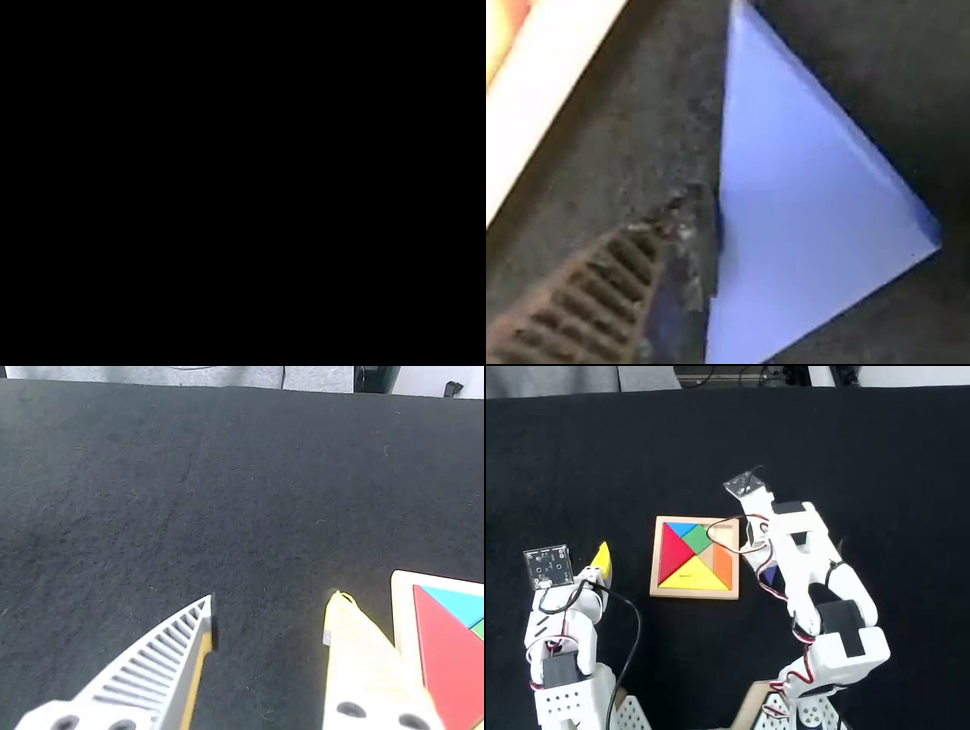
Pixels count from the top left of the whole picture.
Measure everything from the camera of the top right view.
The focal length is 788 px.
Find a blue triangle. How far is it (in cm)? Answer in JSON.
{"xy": [803, 204], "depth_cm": 12.3}
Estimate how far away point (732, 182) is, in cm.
12.2
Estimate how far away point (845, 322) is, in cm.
13.7
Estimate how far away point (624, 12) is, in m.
0.115
